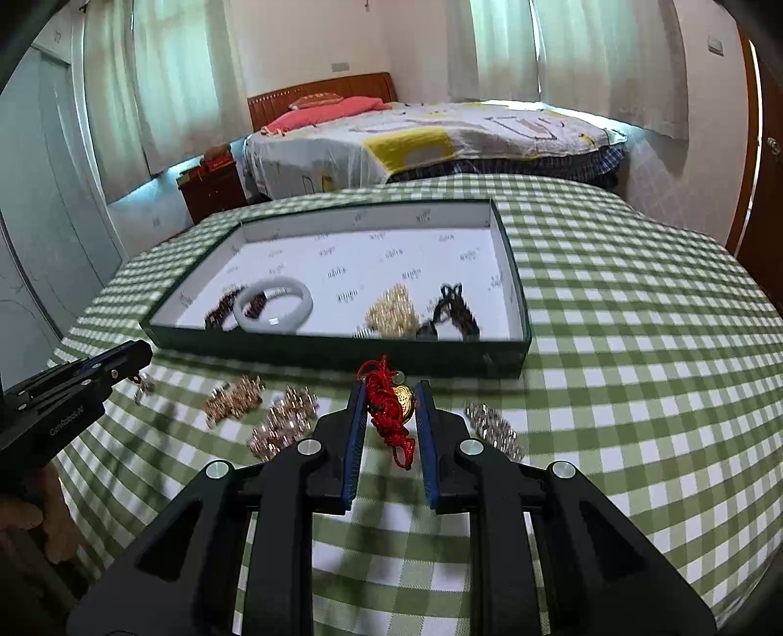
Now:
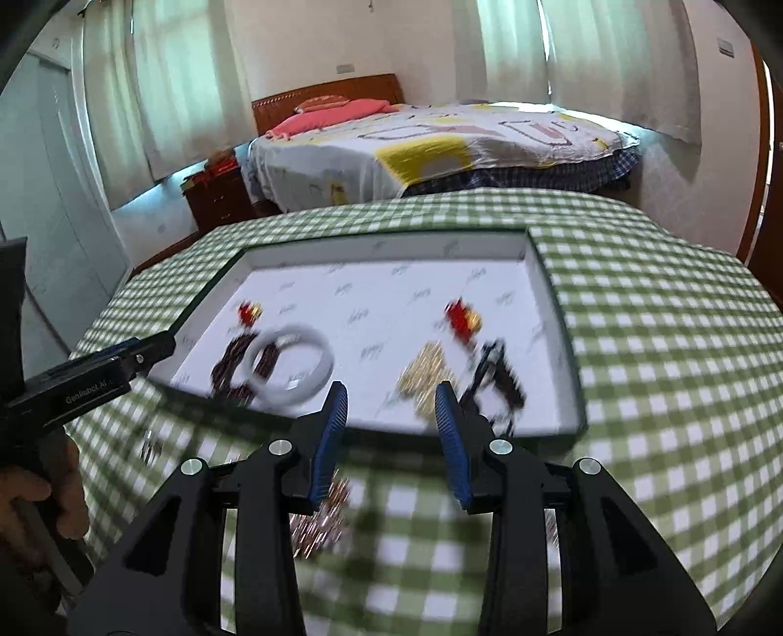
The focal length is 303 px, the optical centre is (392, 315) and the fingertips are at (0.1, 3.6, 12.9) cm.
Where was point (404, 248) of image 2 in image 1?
[382, 219]
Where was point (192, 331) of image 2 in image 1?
[189, 292]
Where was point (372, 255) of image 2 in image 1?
[353, 226]
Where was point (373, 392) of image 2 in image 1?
[345, 325]
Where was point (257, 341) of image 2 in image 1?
[247, 292]
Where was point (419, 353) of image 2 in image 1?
[386, 292]
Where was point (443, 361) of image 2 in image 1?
[407, 298]
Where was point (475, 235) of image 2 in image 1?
[446, 205]
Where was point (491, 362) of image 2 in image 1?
[448, 299]
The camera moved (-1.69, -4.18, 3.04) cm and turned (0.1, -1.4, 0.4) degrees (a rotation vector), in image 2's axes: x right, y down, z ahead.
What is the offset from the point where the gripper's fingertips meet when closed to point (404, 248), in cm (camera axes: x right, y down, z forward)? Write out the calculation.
Same point in image 1: (382, 219)
Lens distortion: too large to triangulate
Depth ~ 30.4 cm
Right of the camera = (x - centre x) * depth / focal length = (404 - 392) * 30.4 / 303 = 1.2 cm
Down from the camera = (y - centre y) * depth / focal length = (248 - 315) * 30.4 / 303 = -6.7 cm
From the fingertips = (right, down, depth) - fingertips = (1.2, -6.7, 30.4) - (0.1, 3.6, 12.9) = (1.1, -10.3, 17.5) cm
Would closing now pinch that exact spot? no
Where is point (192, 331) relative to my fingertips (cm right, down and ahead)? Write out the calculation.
Same point in image 1: (189, 292)
Lens distortion: too large to triangulate
Depth ~ 26.1 cm
Right of the camera ~ -20.5 cm
Down from the camera ~ 1.7 cm
From the fingertips = (right, down, depth) - fingertips = (-20.5, 1.7, 26.1) - (0.1, 3.6, 12.9) = (-20.6, -1.9, 13.2) cm
Would closing now pinch that exact spot? no
